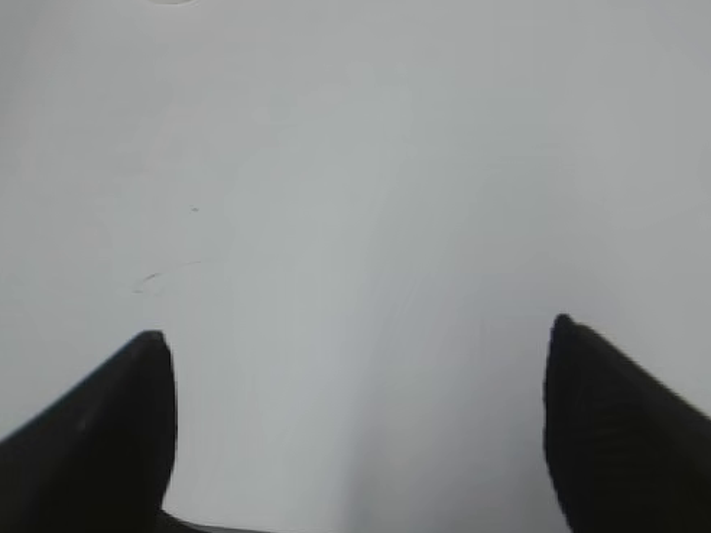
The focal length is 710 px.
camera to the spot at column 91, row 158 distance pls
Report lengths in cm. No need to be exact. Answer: 43 cm.
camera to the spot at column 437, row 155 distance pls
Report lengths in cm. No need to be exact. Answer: 42 cm.
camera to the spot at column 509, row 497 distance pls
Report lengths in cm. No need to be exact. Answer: 32 cm.
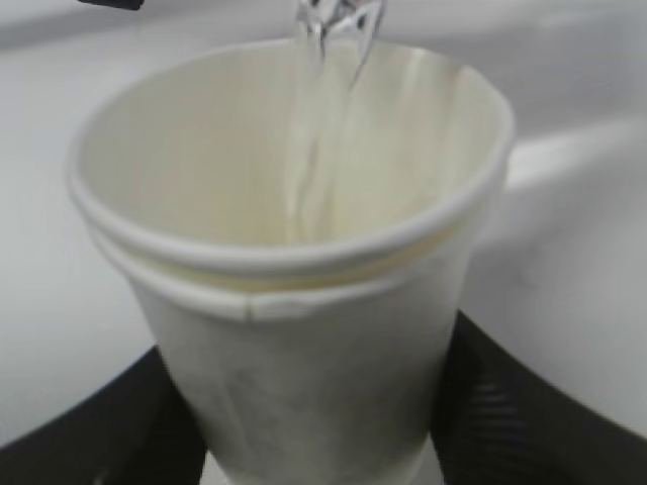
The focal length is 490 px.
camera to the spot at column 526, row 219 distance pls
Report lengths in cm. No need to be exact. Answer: 20 cm.
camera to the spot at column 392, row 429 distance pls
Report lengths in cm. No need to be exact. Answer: 9 cm.
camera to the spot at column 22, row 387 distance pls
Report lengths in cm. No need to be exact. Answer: 18 cm.
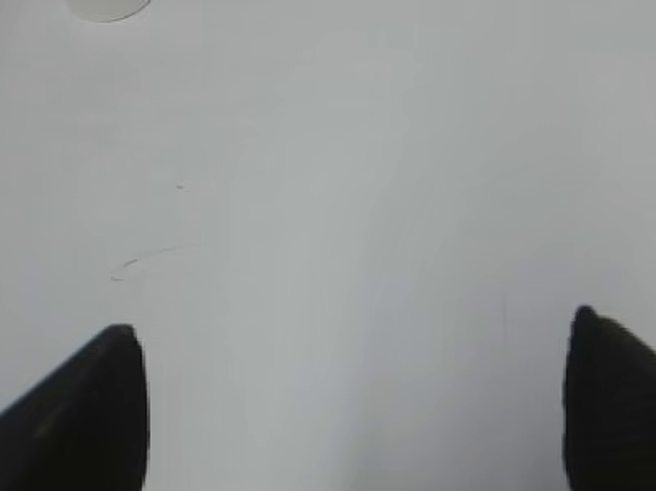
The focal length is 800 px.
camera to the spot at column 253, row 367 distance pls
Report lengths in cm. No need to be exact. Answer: 36 cm.
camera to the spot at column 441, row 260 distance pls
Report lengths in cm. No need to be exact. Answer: 38 cm.
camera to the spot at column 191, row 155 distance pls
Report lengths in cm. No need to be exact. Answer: 42 cm.
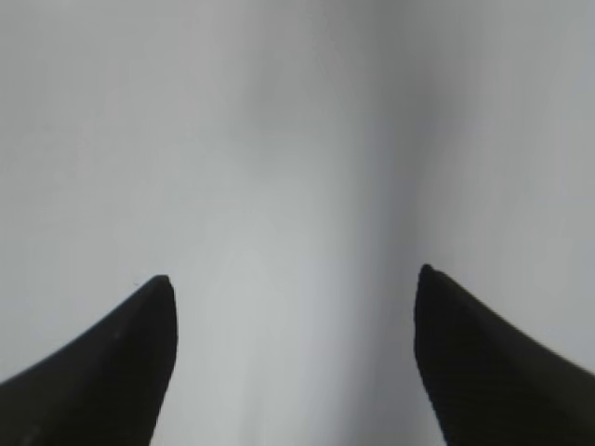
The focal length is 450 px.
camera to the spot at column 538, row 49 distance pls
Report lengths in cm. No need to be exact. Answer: 28 cm.
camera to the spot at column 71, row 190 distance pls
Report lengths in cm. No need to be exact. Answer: 29 cm.
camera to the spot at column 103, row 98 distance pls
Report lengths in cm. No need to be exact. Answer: 28 cm.
